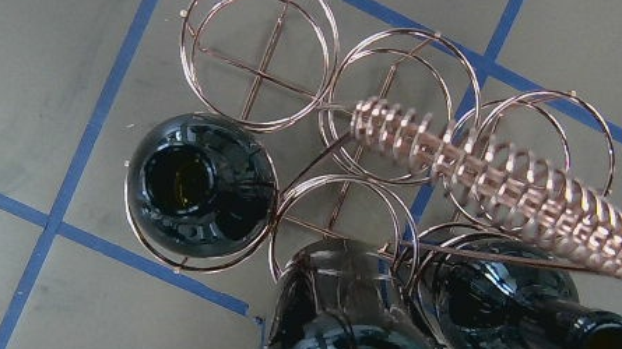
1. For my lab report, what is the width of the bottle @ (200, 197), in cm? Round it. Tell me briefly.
The bottle @ (200, 197) is roughly 7 cm across.
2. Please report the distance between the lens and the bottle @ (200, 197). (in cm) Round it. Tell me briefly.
Measured from the camera, the bottle @ (200, 197) is 22 cm away.
